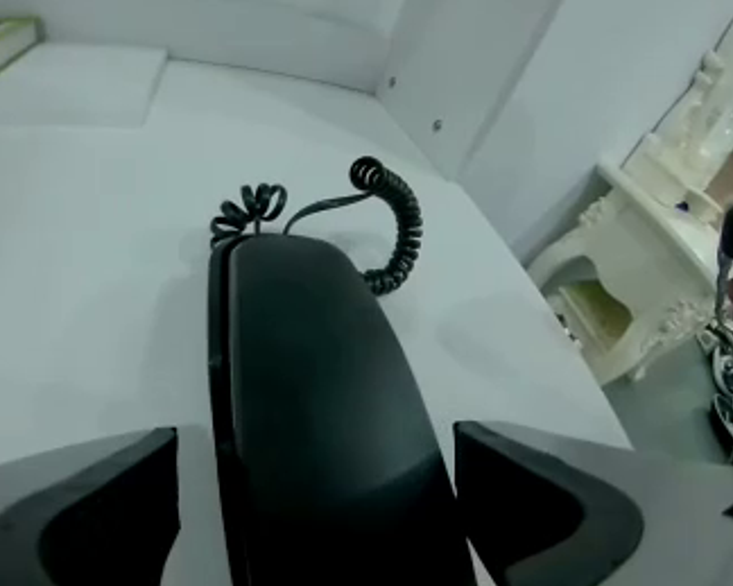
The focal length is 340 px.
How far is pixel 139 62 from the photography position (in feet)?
0.836

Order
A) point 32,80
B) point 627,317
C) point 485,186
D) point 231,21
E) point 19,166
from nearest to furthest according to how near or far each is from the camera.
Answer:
point 19,166 → point 32,80 → point 231,21 → point 485,186 → point 627,317

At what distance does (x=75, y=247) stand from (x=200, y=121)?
0.538ft

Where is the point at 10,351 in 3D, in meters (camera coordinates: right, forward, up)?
(-0.142, 0.095, -0.028)

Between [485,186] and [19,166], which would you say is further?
[485,186]

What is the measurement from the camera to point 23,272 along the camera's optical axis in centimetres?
11.4

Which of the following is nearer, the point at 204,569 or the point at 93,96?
the point at 204,569

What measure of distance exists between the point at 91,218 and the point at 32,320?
68 mm

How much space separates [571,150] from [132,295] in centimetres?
86.1

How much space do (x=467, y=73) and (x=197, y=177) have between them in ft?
0.904

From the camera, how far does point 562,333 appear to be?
0.804 ft

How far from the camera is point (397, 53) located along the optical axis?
0.379 m

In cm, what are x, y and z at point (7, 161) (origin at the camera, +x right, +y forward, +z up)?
(-22.7, 13.8, 8.1)

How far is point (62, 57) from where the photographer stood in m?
0.215

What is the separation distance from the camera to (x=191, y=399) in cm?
12.2

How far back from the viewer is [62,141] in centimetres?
16.7

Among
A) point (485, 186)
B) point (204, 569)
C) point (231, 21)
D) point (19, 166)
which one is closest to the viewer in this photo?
point (204, 569)

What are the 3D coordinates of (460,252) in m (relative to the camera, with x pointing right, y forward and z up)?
(0.072, 0.259, 0.031)

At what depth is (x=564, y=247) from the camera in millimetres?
895

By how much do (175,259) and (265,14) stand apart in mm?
341

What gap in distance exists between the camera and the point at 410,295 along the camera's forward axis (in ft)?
0.680

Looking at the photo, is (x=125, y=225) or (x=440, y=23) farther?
(x=440, y=23)
